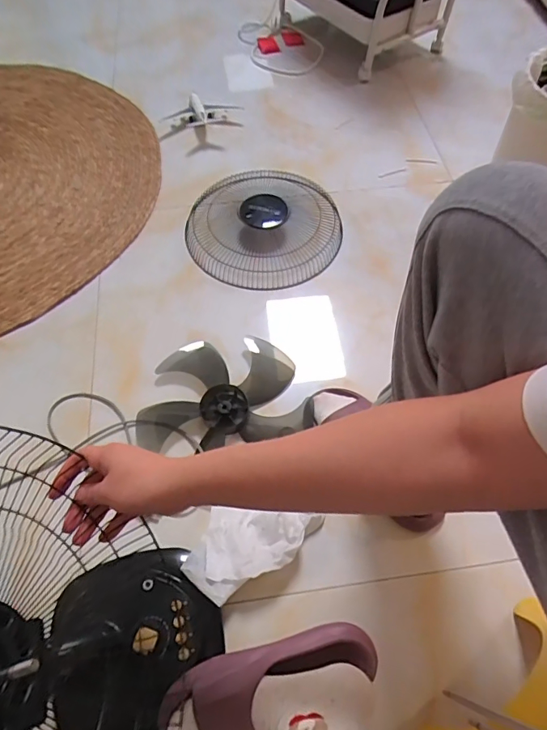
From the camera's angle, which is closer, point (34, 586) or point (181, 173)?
point (34, 586)

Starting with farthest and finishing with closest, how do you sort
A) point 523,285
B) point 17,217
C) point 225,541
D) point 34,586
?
point 17,217 > point 225,541 > point 34,586 > point 523,285

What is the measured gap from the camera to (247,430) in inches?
28.69

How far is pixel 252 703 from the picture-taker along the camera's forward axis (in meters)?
0.476

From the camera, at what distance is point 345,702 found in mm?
444

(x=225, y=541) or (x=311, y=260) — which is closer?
(x=225, y=541)

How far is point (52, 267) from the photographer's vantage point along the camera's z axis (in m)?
0.882

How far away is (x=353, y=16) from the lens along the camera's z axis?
105.5cm

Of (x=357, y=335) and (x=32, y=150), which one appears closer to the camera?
(x=357, y=335)

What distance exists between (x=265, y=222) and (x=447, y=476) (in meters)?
0.716

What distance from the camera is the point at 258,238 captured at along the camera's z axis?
2.973ft

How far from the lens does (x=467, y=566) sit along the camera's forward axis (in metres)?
0.626

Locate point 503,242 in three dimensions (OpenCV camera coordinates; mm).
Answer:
(151, -80, 293)

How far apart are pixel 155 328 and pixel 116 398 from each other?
0.484 feet

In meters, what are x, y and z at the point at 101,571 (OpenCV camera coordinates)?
(-0.220, 0.265, 0.573)

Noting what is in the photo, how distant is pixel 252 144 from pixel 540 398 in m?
1.008

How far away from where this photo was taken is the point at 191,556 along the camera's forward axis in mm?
613

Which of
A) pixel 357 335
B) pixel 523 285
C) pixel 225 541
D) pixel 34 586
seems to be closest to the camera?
pixel 523 285

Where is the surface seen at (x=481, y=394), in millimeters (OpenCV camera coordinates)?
(147, 21, 317)

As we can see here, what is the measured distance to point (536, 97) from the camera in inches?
29.03

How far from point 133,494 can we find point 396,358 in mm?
272

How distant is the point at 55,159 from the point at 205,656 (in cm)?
106.8

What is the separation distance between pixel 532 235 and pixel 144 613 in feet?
1.904
